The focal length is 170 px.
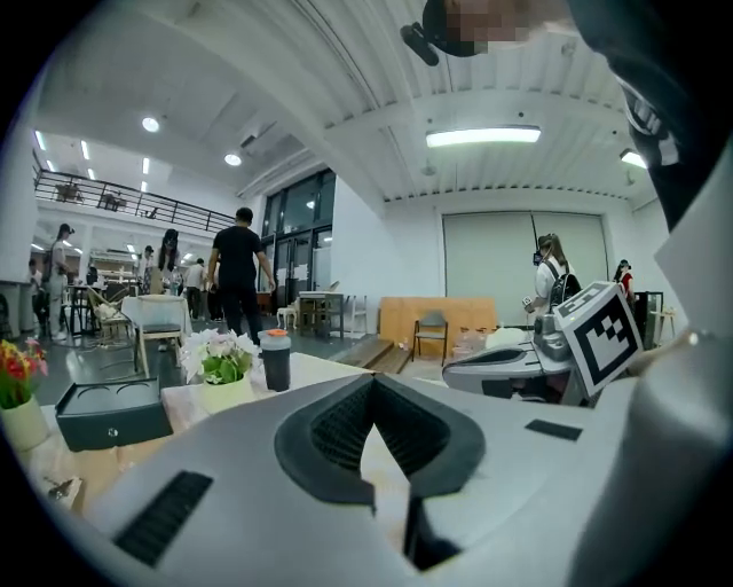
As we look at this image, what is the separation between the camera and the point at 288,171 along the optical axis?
4.58 m

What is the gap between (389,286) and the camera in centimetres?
324.2

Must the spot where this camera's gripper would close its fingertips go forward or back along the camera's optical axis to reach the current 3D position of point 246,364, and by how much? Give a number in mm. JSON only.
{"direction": "forward", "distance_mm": 250}

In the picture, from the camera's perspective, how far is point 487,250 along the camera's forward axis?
2.70 meters

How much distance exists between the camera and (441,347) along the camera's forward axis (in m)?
2.68

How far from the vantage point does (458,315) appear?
2.63 metres

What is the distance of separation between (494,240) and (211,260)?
4.17 meters

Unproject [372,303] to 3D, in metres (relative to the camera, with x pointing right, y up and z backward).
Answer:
(0.072, -0.325, -3.346)

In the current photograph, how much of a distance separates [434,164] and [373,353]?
280.5 cm

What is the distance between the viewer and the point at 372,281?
3375 mm

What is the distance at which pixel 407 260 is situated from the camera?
123.77 inches

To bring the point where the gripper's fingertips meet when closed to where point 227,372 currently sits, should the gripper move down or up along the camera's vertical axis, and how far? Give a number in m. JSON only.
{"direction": "down", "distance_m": 0.141}

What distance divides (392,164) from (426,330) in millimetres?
2641

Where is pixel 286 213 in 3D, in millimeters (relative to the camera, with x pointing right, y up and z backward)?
(-2687, 2380, -5114)

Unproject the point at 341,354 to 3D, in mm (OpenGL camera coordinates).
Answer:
(-347, -871, -2103)

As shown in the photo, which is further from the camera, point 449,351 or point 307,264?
point 307,264

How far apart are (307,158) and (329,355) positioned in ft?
17.12

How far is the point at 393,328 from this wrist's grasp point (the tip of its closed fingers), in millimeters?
3041

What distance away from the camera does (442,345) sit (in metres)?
2.68

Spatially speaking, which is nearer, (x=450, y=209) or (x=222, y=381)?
(x=222, y=381)

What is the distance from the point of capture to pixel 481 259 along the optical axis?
2742 millimetres

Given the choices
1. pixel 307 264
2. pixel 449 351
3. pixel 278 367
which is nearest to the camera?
pixel 278 367

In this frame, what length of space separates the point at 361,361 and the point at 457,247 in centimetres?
253.9

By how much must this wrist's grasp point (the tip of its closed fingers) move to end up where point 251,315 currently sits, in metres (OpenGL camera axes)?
(-1.335, -0.278, -1.611)

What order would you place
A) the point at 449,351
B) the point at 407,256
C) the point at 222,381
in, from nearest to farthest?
the point at 222,381
the point at 449,351
the point at 407,256

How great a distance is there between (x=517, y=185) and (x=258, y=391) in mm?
3901

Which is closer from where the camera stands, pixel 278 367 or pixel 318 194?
pixel 278 367
